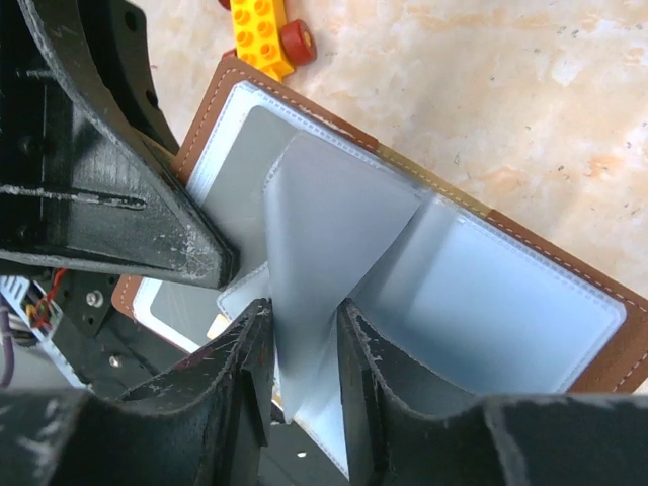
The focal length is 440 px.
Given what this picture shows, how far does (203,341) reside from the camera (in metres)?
0.156

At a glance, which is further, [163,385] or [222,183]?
[222,183]

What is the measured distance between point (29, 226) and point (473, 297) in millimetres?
150

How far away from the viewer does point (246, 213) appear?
0.473ft

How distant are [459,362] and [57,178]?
0.483 ft

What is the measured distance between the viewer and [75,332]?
36.8 centimetres

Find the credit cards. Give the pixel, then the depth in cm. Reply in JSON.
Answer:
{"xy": [242, 187], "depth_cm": 14.3}

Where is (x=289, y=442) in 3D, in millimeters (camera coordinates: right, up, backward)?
(-23, -131, -284)

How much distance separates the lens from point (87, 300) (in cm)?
35.7

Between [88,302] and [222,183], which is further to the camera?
[88,302]

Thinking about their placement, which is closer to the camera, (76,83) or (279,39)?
(76,83)

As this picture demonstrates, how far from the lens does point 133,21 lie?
175 millimetres

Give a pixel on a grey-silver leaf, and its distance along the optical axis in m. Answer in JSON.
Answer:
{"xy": [320, 234], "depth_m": 0.139}

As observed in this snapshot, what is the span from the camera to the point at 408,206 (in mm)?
135

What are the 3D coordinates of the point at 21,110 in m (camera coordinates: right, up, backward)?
(-0.100, 0.044, -0.142)

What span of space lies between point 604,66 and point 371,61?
13.1 centimetres

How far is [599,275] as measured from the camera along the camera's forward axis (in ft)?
0.387

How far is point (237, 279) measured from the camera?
148 millimetres
